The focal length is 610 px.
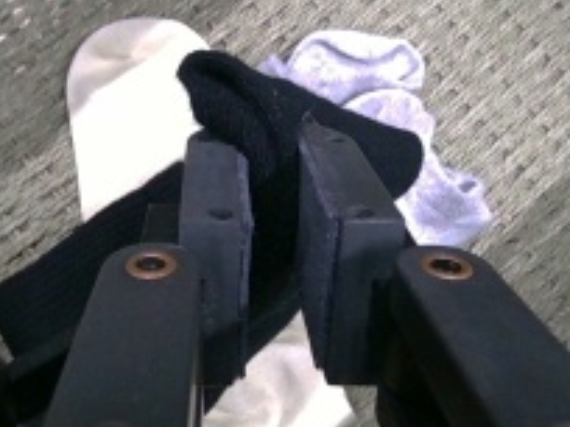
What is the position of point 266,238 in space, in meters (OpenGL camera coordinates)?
(-0.004, -0.005, -0.116)

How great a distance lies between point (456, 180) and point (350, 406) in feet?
0.353

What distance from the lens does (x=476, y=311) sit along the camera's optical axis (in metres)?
0.071

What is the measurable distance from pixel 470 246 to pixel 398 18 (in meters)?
0.117

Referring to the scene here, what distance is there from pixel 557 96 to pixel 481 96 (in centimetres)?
4.0

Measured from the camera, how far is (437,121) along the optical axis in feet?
0.984

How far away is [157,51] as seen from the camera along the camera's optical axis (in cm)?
26.7

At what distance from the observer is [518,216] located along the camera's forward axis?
301 mm

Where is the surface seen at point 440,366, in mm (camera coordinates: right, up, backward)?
(16, -16, -67)

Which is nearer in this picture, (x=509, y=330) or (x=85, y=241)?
(x=509, y=330)

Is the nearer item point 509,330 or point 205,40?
point 509,330

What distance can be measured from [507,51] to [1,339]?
10.84 inches

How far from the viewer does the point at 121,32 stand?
262 millimetres

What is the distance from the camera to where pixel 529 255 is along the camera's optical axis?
0.983ft

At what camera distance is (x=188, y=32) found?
263 millimetres

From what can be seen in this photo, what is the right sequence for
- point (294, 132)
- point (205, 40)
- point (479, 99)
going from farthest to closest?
1. point (479, 99)
2. point (205, 40)
3. point (294, 132)

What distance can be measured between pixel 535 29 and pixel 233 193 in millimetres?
277

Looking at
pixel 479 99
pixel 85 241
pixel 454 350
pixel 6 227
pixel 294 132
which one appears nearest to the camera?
pixel 454 350

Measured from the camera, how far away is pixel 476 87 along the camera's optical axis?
0.307 m

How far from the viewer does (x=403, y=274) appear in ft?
0.256

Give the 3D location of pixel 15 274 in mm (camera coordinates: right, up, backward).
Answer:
(-107, -24, -232)

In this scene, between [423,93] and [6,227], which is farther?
[423,93]

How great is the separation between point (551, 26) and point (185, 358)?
31.6 centimetres
